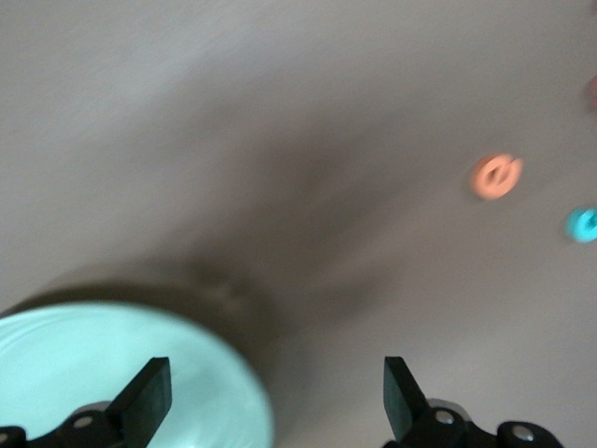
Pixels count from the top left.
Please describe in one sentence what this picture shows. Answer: The picture shows a pale turquoise, plate-like round object partly in view, small orange and blue ring-like objects and a sliver of something red on a plain greyish surface, with two black gripper fingers at the bottom edge.
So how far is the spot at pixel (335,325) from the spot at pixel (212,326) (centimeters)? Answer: 7.9
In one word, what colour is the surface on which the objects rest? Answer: Grey
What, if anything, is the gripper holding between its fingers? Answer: The gripper is not holding anything between its fingers.
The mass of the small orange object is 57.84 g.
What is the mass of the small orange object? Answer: The mass of the small orange object is 57.84 g.
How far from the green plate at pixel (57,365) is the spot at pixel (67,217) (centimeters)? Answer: 8.9
